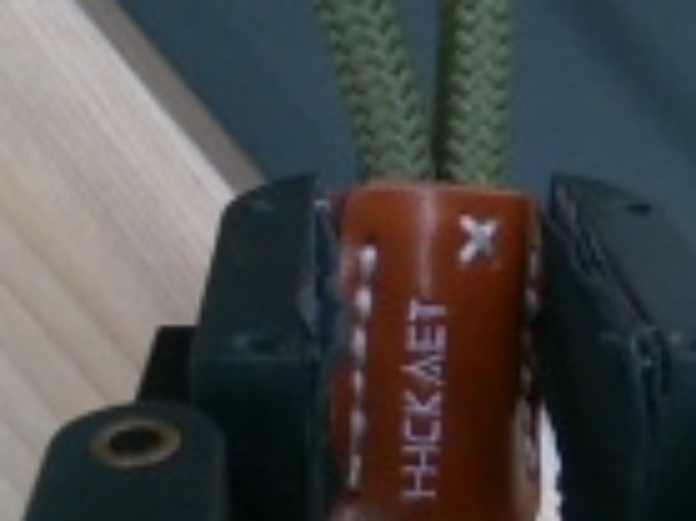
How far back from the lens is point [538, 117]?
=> Point [538, 117] has a depth from the camera of 26.1 cm.
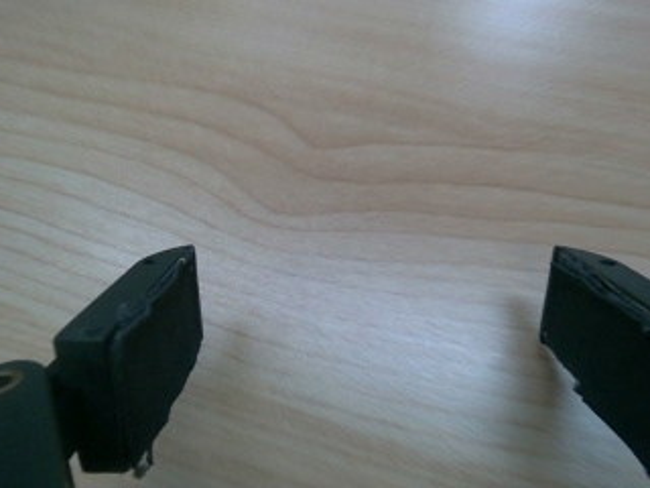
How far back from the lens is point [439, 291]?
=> Point [439, 291] has a depth from the camera of 11.3 cm.
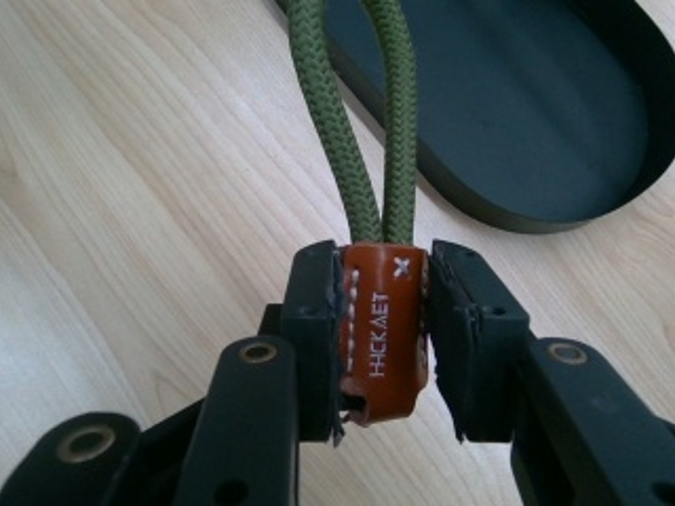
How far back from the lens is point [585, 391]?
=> Point [585, 391] has a depth from the camera of 6.1 cm.
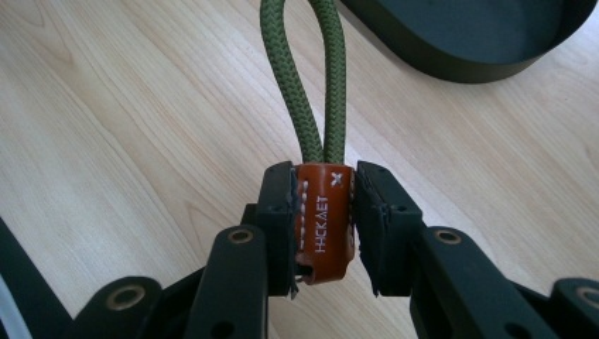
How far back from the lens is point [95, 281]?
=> Point [95, 281] has a depth from the camera of 19.9 cm.
